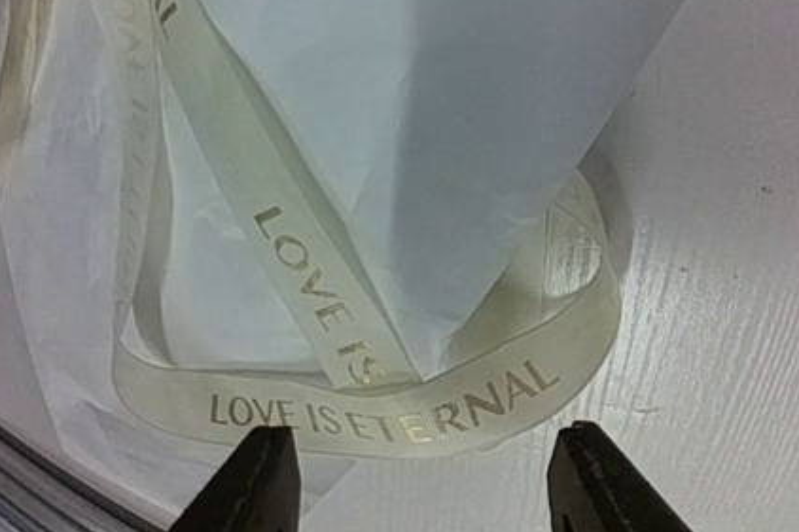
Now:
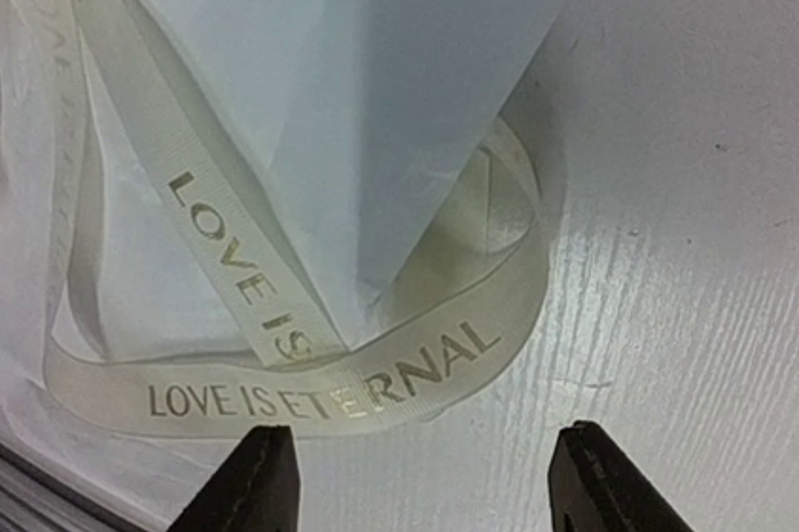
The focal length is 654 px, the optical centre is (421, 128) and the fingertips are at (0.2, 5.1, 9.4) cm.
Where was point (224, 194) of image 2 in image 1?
[311, 228]
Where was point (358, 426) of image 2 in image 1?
[421, 451]
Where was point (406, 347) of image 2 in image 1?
[475, 380]
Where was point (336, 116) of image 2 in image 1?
[422, 163]
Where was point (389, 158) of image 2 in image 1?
[472, 203]
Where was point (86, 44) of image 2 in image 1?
[171, 83]
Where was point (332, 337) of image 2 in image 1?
[405, 367]
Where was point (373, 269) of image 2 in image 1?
[450, 306]
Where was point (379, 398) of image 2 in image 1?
[445, 426]
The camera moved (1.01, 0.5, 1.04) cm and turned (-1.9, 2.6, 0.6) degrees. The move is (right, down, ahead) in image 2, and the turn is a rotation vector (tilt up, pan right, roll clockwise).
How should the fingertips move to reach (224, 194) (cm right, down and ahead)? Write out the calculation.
Match in image 1: (311, 228)
Lens distortion: too large to triangulate
Depth ≈ 13.5 cm
Right of the camera = (x - centre x) × depth / focal length = (224 - 421) × 13.5 / 654 = -4.1 cm
Down from the camera = (y - centre y) × depth / focal length = (194 - 128) × 13.5 / 654 = 1.4 cm
Offset = (right, down, depth) - fingertips = (-4.1, 1.4, 13.5) - (0.2, 5.1, 9.4) = (-4.3, -3.7, 4.1) cm
Between the fingers? no
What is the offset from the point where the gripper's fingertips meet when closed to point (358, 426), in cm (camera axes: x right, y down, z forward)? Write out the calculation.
Match in image 1: (421, 451)
Lens distortion: too large to triangulate
Depth ≈ 14.3 cm
Right of the camera ≈ -1.5 cm
Down from the camera ≈ 7.1 cm
Offset = (right, down, depth) - fingertips = (-1.5, 7.1, 14.3) - (0.2, 5.1, 9.4) = (-1.7, 2.0, 4.9) cm
Between the fingers? no
